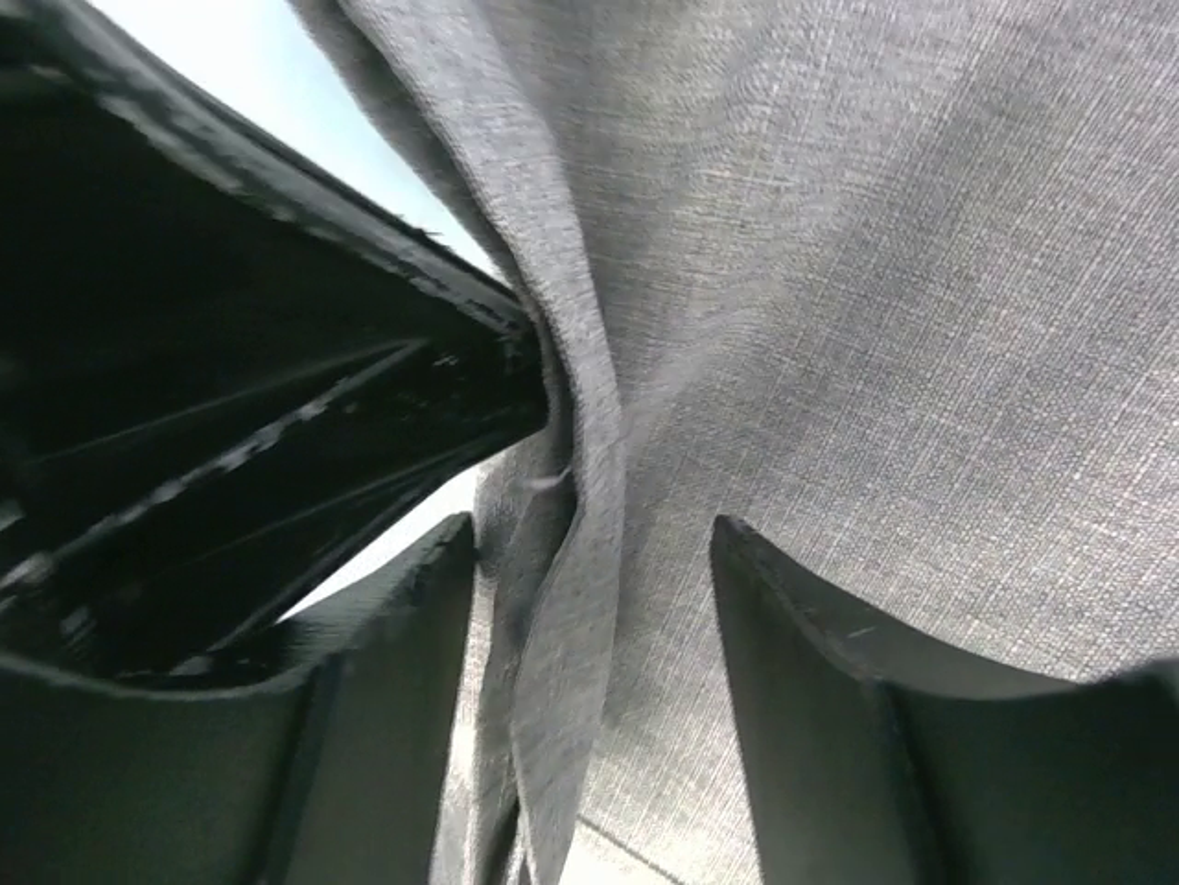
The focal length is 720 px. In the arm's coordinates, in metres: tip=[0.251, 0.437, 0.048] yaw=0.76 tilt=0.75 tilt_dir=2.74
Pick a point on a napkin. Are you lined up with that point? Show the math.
Napkin: pixel (885, 277)
Going straight down, the gripper lands at: (608, 500)
Error right in the picture ≈ 0.054 m
Error up in the picture ≈ 0.048 m
Picture right, in the arm's axes = (cos(yaw), sin(yaw)) = (cos(0.76), sin(0.76)) = (0.725, 0.689)
Picture up, in the arm's axes = (-sin(yaw), cos(yaw)) = (-0.689, 0.725)
Move = error right × picture right + error up × picture up = 0.054 × (0.725, 0.689) + 0.048 × (-0.689, 0.725) = (0.006, 0.072) m
New position = tip + move = (0.251, 0.437) + (0.006, 0.072) = (0.257, 0.509) m
Length of the move = √(0.006² + 0.072²) = 0.072 m
Lined up (within 0.02 m)? 0.072 ≥ 0.02, so no
